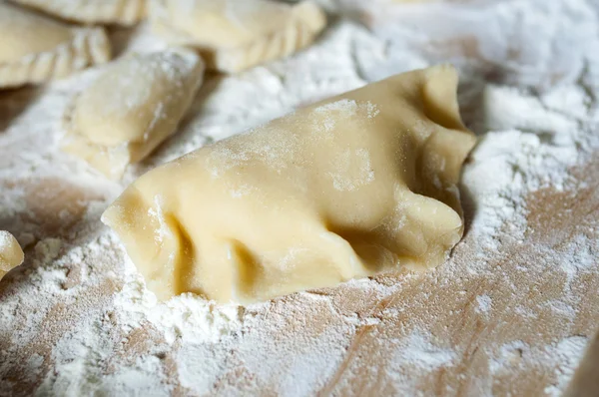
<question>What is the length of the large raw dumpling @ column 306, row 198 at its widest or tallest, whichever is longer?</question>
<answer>Around 8.7 cm.</answer>
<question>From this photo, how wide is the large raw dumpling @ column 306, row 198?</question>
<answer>Around 4.2 cm.</answer>
